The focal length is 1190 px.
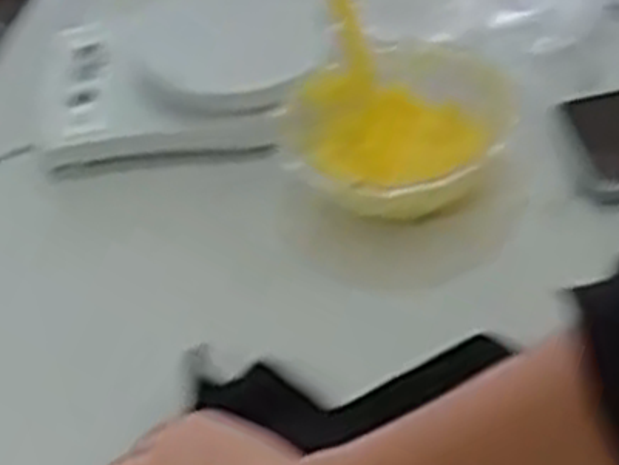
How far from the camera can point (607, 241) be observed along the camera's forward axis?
1.936 feet

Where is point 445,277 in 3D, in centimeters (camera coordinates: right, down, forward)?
(6.8, 2.2, 58.8)

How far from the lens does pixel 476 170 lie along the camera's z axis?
0.558 metres

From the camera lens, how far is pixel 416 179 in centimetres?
57.6

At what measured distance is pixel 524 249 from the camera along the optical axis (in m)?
0.584

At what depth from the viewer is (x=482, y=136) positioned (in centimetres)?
59.1

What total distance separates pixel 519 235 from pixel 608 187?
0.056m

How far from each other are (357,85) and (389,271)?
10.6cm

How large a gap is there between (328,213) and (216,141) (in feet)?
0.355

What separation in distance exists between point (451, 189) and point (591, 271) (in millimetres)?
87

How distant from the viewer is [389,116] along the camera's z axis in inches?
24.54

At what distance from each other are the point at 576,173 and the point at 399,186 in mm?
103

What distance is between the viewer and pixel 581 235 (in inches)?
23.22

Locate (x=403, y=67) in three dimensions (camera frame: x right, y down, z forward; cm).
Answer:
(5.1, -9.0, 63.9)

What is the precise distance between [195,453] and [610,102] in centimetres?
31.6

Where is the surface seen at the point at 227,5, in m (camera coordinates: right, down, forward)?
(-0.049, -0.136, 0.709)

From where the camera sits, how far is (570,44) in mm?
649

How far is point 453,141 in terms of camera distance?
0.595 m
